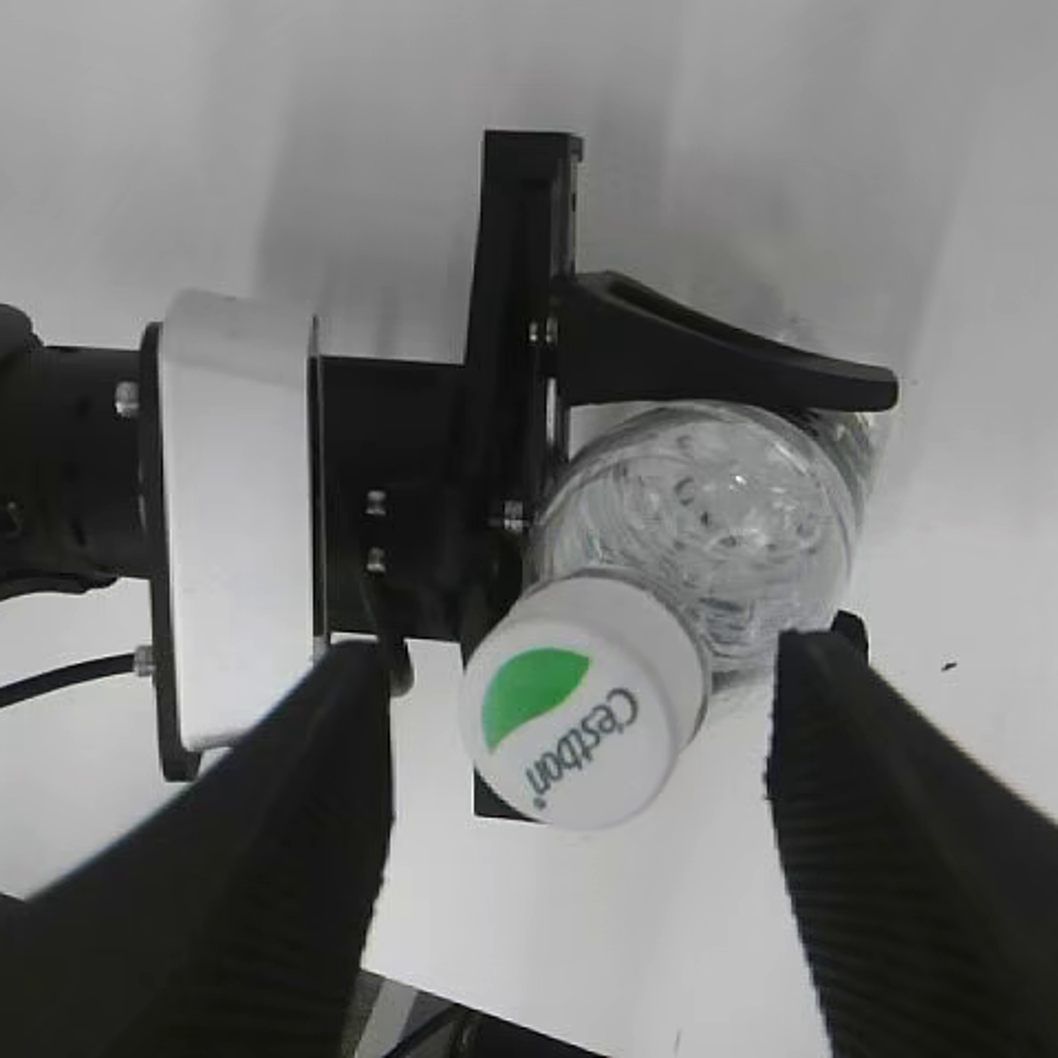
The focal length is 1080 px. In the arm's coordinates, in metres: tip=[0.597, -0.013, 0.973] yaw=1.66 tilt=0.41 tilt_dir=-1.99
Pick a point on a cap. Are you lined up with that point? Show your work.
Cap: pixel (583, 699)
Where the gripper would land: (631, 657)
Offset right in the image: about -0.007 m
Offset up in the image: about -0.005 m
Image right, in the arm's axes = (cos(yaw), sin(yaw)) = (cos(1.66), sin(1.66)) = (-0.089, 0.996)
Image up, in the arm's axes = (-sin(yaw), cos(yaw)) = (-0.996, -0.089)
Move = offset right * image right + offset up * image up = -0.007 * (-0.089, 0.996) + (-0.005) * (-0.996, -0.089) = (0.006, -0.007) m
New position = tip + move = (0.597, -0.013) + (0.006, -0.007) = (0.603, -0.020) m
Length of the move = sqrt(0.006^2 + (-0.007)^2) = 0.009 m
Lined up (within 0.02 m)? 0.009 < 0.02, so yes
